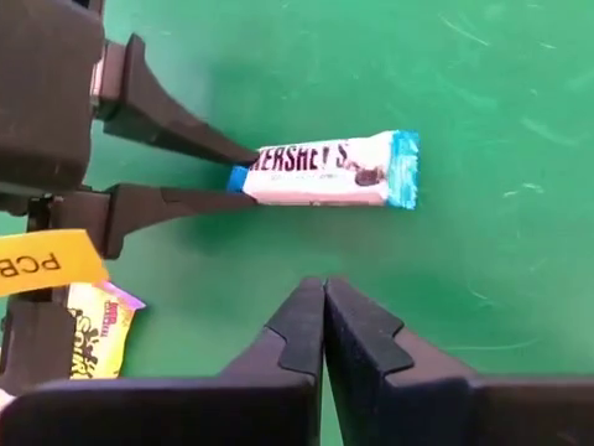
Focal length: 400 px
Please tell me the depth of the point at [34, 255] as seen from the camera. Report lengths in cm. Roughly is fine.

12 cm.

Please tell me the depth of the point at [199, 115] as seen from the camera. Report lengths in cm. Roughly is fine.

22 cm.

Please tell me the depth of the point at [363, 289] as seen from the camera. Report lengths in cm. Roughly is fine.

19 cm.

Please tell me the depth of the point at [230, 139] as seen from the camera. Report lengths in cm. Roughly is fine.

21 cm.

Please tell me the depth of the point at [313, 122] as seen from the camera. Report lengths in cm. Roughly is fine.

20 cm.

